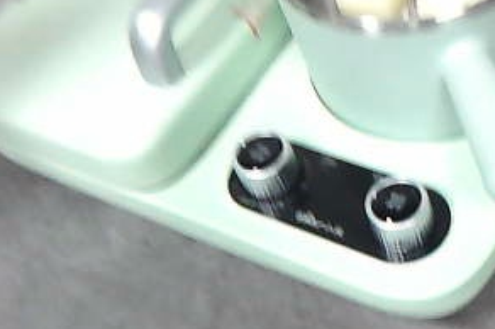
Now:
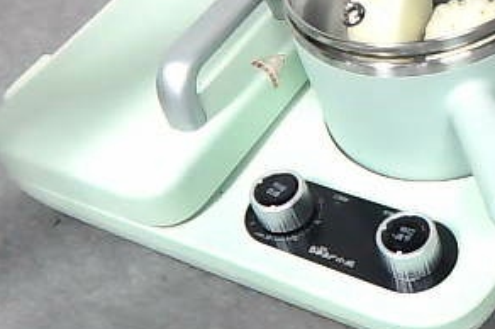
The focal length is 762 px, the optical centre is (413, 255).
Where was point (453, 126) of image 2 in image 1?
[446, 87]
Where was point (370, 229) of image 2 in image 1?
[358, 196]
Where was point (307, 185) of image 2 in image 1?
[293, 148]
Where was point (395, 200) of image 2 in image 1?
[385, 164]
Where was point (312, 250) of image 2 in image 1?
[299, 216]
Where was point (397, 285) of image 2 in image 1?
[388, 255]
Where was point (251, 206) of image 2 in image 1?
[235, 170]
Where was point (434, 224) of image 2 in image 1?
[426, 192]
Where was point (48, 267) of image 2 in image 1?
[24, 229]
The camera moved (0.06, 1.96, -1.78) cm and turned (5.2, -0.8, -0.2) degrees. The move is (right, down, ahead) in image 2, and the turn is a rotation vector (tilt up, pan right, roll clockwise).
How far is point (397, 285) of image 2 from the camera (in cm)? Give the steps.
In image 1: (388, 255)
Lens distortion: small
Corrected for the turn = (388, 255) rotated by (-5.2, 0.8, 0.2) degrees = (398, 324)
Disparity in y = 324 − 285 = 39 px
Pixels from centre = 324 − 255 = 69 px
Depth = (focal length × move down − pixels from centre × move ahead) / disparity = (762 × 1.96 − 69 × (-1.78)) / 39 = (1493.52 − (-122.82)) / 39 = 1616.34 / 39 = 41.4 cm
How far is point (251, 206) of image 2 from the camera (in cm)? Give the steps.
In image 1: (235, 170)
Lens distortion: small
Corrected for the turn = (235, 170) rotated by (-5.2, 0.8, 0.2) degrees = (247, 239)
Disparity in y = 239 − 206 = 33 px
Pixels from centre = 239 − 255 = -16 px
Depth = (focal length × move down − pixels from centre × move ahead) / disparity = (762 × 1.96 − (-16) × (-1.78)) / 33 = (1493.52 − 28.48) / 33 = 1465.04 / 33 = 44.4 cm
